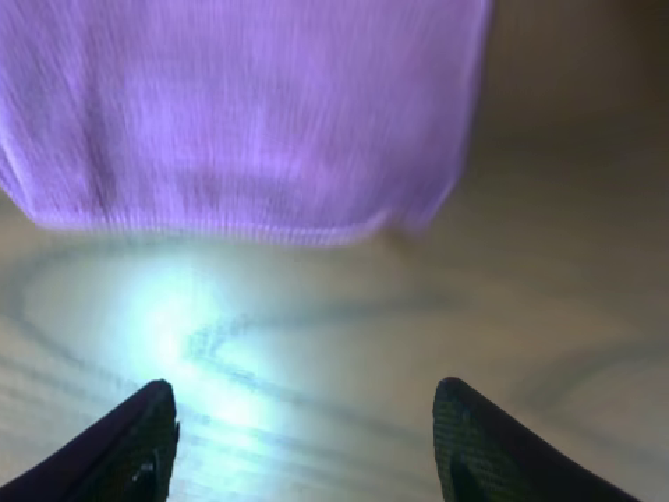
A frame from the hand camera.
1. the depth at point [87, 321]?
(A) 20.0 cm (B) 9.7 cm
A
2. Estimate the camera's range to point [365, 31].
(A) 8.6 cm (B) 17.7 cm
B
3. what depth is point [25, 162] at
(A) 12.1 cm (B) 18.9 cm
B
